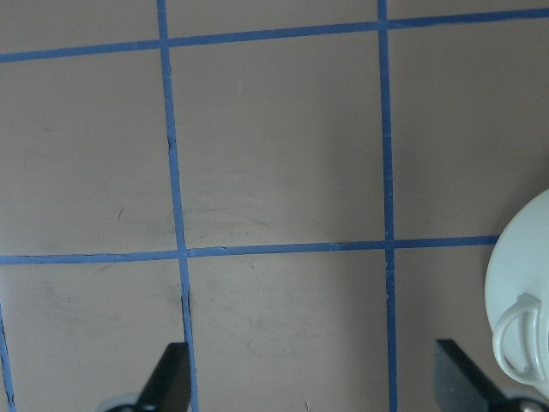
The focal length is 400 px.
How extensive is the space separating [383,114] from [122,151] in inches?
11.71

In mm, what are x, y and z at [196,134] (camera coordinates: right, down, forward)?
(-92, -80, 449)

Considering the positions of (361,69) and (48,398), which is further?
(48,398)

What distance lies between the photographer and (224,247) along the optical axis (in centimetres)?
46.2

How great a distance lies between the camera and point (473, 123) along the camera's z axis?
0.427m

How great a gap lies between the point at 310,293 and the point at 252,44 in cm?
28.8

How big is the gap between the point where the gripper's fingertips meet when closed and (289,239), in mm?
295

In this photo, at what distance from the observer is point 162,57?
443 millimetres

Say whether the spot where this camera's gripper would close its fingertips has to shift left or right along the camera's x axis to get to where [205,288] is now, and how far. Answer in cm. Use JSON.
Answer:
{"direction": "left", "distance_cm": 9.8}

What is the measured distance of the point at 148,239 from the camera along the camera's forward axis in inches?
18.37

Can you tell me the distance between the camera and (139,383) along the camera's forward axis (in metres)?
0.487

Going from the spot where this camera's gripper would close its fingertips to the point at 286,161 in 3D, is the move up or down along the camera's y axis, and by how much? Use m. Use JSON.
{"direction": "up", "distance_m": 0.107}

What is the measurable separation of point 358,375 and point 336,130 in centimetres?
28.5

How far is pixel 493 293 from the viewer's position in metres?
0.400

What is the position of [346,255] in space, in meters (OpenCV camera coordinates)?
(0.077, 0.057, 0.452)

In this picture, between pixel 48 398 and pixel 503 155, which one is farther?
pixel 48 398

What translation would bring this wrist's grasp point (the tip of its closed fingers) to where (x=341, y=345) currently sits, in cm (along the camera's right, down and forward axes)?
(6.3, 10.5, 30.3)

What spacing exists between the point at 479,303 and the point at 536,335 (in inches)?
5.25

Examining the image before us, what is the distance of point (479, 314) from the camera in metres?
0.448

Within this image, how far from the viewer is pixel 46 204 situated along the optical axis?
471mm

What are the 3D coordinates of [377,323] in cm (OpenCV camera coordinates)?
(11.5, 13.6, 45.8)

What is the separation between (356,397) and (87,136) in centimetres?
44.0

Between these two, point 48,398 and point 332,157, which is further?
point 48,398

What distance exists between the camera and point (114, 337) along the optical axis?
0.483 m

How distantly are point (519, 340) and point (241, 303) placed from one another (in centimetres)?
28.0
